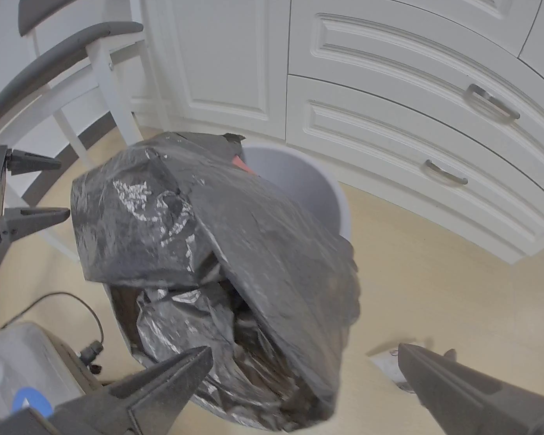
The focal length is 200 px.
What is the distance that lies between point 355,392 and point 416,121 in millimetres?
530

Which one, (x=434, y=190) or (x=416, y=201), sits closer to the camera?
(x=434, y=190)

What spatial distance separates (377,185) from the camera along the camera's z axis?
1.626ft

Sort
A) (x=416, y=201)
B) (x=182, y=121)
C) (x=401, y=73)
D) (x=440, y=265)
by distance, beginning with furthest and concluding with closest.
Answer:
(x=182, y=121) > (x=416, y=201) > (x=440, y=265) > (x=401, y=73)

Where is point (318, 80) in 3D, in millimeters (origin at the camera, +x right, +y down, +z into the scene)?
(88, -291, 382)

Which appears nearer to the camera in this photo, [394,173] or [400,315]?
[400,315]

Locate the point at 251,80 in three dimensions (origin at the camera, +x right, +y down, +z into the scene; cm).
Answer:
(-5.8, -33.6, 45.8)

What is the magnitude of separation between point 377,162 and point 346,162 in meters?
0.08

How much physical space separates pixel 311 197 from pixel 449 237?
1.581 ft

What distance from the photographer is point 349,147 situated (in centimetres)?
45.6

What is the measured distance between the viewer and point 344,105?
39.1cm

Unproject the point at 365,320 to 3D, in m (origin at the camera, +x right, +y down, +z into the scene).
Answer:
(0.181, 0.200, 0.336)

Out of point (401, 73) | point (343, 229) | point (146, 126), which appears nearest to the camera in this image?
point (343, 229)

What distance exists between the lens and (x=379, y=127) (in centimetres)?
38.4

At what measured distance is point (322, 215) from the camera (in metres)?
0.23

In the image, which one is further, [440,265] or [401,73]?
[440,265]

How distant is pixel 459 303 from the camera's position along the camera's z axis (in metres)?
0.32

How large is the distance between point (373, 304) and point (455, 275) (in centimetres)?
25.5

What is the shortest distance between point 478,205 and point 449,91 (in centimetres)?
28.0

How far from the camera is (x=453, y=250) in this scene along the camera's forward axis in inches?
16.02

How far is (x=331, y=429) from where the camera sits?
0.22 metres

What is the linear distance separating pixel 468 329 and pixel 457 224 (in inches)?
10.93

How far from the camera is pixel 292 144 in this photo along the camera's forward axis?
0.54m
